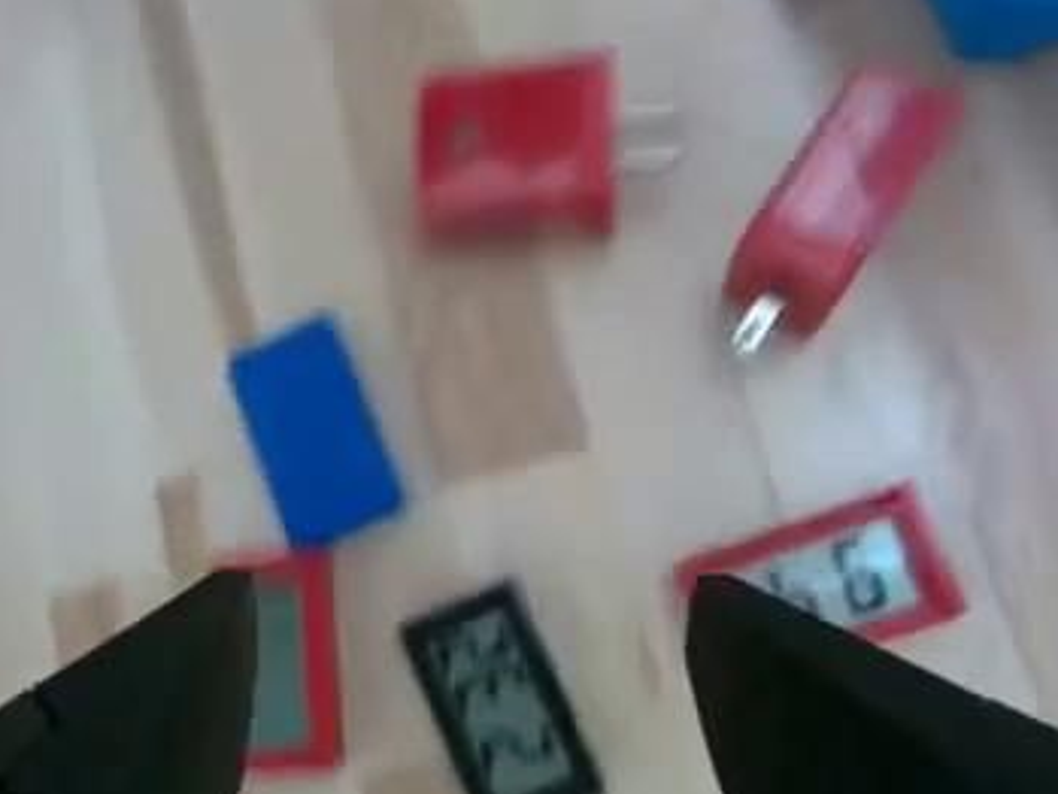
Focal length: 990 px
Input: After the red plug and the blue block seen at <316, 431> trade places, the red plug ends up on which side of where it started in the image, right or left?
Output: left
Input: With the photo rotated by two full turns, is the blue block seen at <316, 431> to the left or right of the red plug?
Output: left
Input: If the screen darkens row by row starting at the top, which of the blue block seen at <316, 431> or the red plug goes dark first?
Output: the red plug
